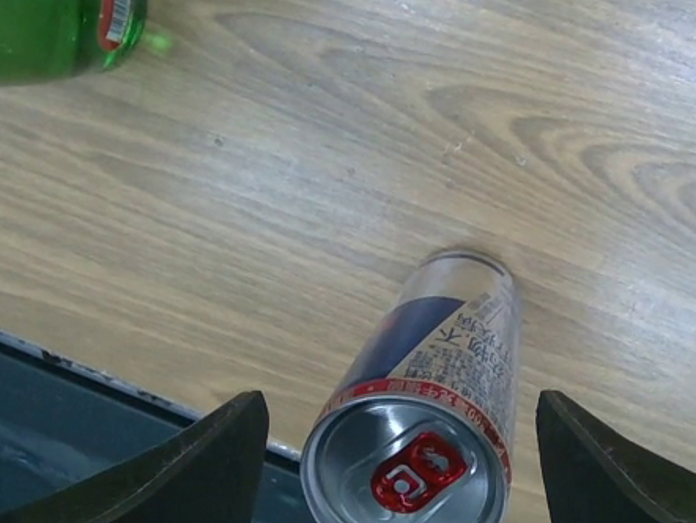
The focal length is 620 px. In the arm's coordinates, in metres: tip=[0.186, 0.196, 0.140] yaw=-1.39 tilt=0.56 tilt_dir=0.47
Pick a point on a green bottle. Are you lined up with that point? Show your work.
Green bottle: pixel (8, 13)
Where the gripper would land: (399, 406)
Offset right in the image ≈ -0.128 m
Offset up in the image ≈ 0.097 m
Image right, in the arm's axes = (cos(yaw), sin(yaw)) = (cos(-1.39), sin(-1.39)) = (0.180, -0.984)
Image up, in the arm's axes = (-sin(yaw), cos(yaw)) = (0.984, 0.180)
Move = offset right · image right + offset up · image up = -0.128 · (0.180, -0.984) + 0.097 · (0.984, 0.180) = (0.072, 0.143) m
New position = tip + move = (0.186, 0.196) + (0.072, 0.143) = (0.258, 0.339) m
Length of the move = √(0.072² + 0.143²) = 0.160 m
Lined up (within 0.02 m)? 0.160 ≥ 0.02, so no
